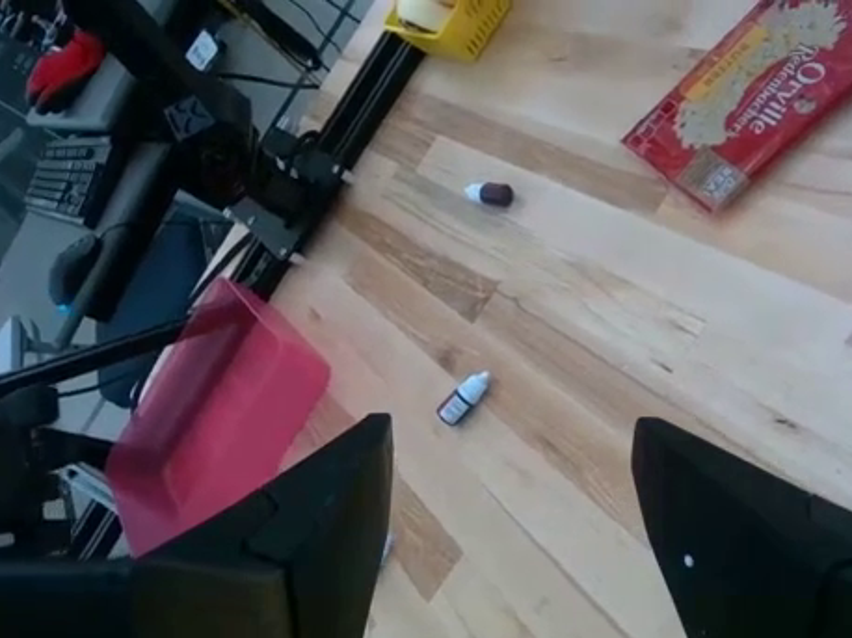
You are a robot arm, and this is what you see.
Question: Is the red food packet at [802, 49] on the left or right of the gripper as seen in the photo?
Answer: Hmm, right.

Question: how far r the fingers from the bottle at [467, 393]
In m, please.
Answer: Something like 0.340 m.

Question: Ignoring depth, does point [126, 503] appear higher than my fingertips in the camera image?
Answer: No.

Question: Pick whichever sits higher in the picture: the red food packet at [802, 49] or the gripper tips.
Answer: In the picture, the red food packet at [802, 49] appears higher than the gripper tips.

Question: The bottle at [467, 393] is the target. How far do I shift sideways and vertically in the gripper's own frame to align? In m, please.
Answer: It's 0.005 m left and 0.140 m down in the gripper's frame.

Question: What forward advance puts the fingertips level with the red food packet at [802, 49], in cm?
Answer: 32.3 cm forward.

